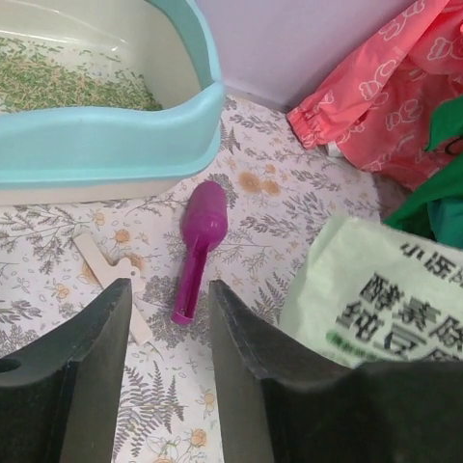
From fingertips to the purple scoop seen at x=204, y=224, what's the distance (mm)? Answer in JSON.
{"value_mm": 392}
